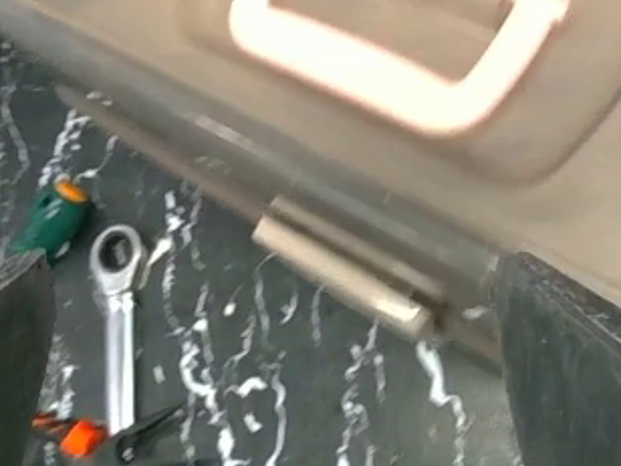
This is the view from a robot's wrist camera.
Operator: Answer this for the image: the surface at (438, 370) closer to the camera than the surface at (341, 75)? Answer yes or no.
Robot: No
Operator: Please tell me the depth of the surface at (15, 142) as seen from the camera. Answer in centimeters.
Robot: 62.7 cm
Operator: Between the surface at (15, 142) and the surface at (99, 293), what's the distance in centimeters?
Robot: 14.6 cm
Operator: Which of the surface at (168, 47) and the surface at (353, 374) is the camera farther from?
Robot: The surface at (353, 374)
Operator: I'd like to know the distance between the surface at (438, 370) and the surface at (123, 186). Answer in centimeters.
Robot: 24.3 cm
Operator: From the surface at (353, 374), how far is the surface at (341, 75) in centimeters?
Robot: 23.5 cm
